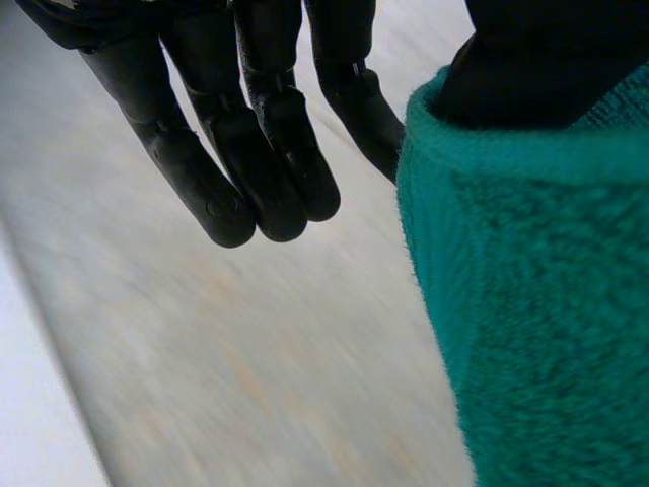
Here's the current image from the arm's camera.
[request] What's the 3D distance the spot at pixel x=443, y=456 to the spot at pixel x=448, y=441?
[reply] about 1.6 centimeters
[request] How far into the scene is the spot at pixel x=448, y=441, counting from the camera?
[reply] about 43.3 centimeters
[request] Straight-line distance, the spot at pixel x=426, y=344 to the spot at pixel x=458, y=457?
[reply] about 12.2 centimeters
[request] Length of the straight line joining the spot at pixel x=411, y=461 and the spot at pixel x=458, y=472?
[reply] about 5.1 centimeters
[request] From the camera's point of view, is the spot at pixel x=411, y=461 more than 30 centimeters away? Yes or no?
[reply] yes
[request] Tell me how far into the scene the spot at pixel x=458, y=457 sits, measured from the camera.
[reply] about 42.6 centimeters
